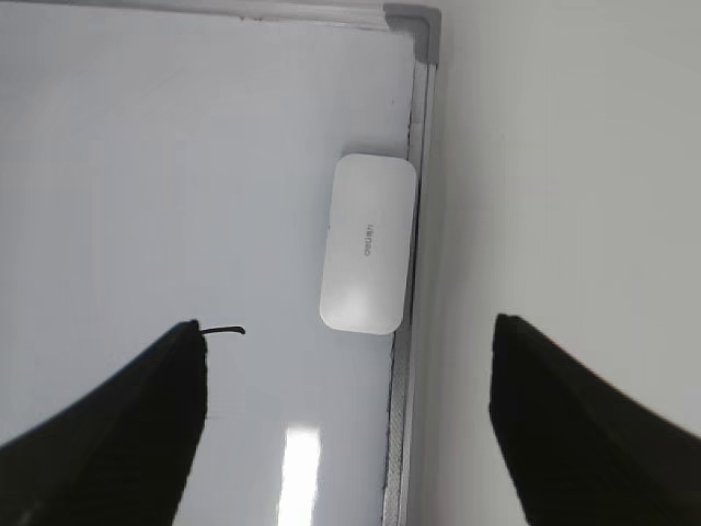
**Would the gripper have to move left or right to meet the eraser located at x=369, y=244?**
For the eraser located at x=369, y=244, it's right.

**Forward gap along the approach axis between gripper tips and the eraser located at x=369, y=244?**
Roughly 27.3 centimeters.

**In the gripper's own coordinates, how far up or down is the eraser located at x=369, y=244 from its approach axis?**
Go 9.8 centimeters down.

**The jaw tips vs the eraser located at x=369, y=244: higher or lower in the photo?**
The jaw tips are lower in the photo.

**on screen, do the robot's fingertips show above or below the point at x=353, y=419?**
In the 2D image, the robot's fingertips are above the point at x=353, y=419.

